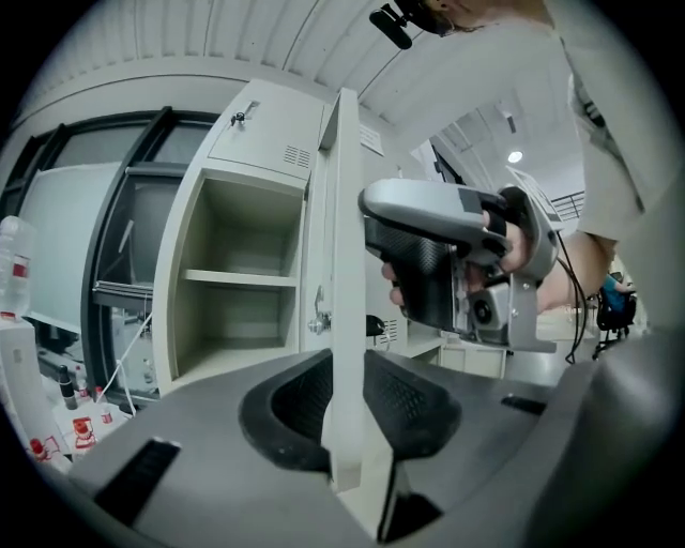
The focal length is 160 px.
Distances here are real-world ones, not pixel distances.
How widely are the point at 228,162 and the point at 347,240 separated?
376 mm

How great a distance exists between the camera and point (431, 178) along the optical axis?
6.031ft

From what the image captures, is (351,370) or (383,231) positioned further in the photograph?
(383,231)

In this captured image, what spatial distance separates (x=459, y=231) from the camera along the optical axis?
8.4 cm

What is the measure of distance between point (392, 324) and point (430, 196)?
0.41 meters

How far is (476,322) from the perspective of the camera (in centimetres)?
9.7

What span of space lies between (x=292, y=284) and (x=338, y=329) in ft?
0.94

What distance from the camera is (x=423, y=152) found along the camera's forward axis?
6.310ft

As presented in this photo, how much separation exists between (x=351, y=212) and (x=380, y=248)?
0.131ft

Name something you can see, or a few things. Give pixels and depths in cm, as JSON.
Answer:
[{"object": "locker door", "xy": [346, 246], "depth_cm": 11.3}]

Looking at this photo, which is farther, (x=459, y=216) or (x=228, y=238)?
(x=228, y=238)

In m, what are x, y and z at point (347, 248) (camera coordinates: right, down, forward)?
(0.002, -0.017, 0.113)

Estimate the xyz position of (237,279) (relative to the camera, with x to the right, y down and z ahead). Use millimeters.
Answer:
(-230, 14, 309)

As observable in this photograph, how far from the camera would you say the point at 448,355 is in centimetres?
56.3

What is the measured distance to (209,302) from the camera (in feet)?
1.65

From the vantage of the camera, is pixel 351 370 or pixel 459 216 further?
pixel 351 370

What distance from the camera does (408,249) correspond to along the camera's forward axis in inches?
5.22

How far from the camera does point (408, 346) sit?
476 mm
